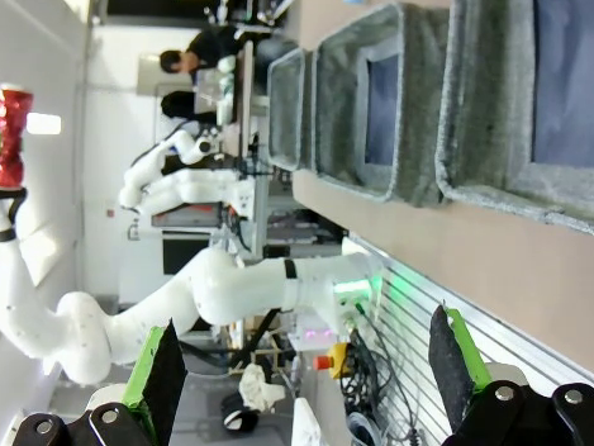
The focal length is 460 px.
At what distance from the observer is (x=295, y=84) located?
0.999 metres

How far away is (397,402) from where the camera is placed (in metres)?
0.884

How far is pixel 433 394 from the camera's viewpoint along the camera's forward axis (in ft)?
2.496

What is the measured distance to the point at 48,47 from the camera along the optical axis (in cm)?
424.4

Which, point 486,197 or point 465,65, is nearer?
point 486,197

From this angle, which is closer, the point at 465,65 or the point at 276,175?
the point at 465,65

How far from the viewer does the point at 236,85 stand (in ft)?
8.432

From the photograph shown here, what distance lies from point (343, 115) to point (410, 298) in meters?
0.370

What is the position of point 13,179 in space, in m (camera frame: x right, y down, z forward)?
(-0.351, -0.052, 0.498)

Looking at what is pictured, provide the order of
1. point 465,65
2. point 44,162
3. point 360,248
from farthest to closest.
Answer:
point 44,162, point 360,248, point 465,65

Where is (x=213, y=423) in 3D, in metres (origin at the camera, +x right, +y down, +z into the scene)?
(-0.752, 1.828, 3.903)

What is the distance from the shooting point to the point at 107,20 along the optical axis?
5526 millimetres

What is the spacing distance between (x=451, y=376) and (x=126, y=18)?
6.597 m

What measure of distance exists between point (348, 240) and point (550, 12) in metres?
0.874

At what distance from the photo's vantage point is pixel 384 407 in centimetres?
93.8

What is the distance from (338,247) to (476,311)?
2100 mm

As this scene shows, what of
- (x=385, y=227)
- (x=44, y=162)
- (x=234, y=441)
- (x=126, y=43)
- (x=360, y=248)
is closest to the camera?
(x=385, y=227)

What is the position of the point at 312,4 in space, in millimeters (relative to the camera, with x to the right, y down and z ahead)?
(37, -510, 1002)

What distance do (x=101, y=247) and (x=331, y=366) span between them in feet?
17.206

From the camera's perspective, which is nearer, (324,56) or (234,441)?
(324,56)

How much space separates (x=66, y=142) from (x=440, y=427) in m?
5.420

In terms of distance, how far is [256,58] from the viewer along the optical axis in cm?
243.7

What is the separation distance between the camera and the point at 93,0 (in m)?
5.277
